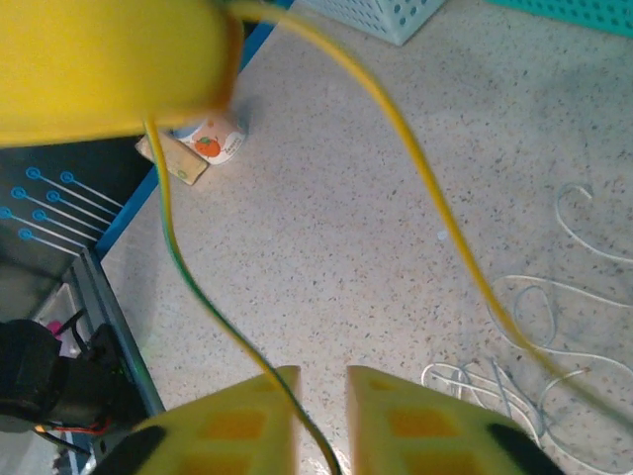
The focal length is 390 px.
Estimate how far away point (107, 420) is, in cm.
38.7
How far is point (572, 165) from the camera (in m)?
0.26
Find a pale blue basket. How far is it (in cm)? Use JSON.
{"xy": [392, 20], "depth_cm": 38.4}
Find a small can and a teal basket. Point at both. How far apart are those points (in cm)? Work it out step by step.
Small can: pixel (216, 139), depth ≈ 48.4 cm
Teal basket: pixel (607, 15), depth ≈ 26.7 cm
Gap across the image ≈ 33.0 cm
Depth gap = 48.4 - 26.7 = 21.7 cm
Straight-line distance = sqrt(gap across the image^2 + depth gap^2) = sqrt(33.0^2 + 21.7^2) = 39.5 cm
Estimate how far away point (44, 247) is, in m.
0.62
